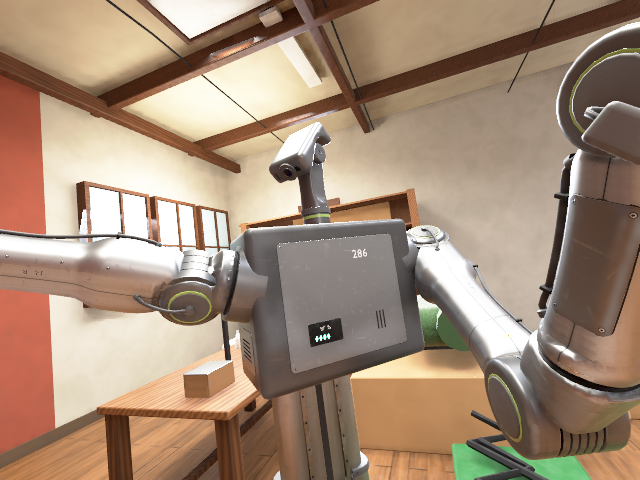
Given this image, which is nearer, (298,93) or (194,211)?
(298,93)

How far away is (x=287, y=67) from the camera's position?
408.9 cm

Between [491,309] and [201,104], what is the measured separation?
517.3cm

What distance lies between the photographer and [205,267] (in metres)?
0.52

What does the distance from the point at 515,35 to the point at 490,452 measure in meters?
4.89

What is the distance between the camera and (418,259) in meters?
0.65

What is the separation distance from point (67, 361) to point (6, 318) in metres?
0.79

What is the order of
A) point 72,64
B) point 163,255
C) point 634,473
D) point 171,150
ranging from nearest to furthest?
point 163,255 < point 634,473 < point 72,64 < point 171,150

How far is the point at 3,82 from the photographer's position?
3.37m

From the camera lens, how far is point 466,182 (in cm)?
530.3

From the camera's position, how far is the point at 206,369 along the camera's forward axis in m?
2.00

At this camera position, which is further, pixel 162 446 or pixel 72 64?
pixel 72 64

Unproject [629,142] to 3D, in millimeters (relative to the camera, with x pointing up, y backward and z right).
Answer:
(39, -123, 125)

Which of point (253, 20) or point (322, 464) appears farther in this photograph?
point (253, 20)

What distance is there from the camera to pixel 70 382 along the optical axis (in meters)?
3.52

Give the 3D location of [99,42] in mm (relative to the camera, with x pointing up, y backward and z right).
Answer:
(2139, -3289, -2388)

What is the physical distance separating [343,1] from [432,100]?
309.6 cm

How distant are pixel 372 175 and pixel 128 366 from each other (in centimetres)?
501.5

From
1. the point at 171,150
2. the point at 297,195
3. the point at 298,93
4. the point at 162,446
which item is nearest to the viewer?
the point at 162,446

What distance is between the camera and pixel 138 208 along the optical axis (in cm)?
456.2

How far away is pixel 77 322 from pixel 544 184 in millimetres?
6949

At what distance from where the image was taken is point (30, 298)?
3294mm

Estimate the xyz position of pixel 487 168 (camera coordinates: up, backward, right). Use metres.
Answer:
(1.225, -5.201, 2.869)
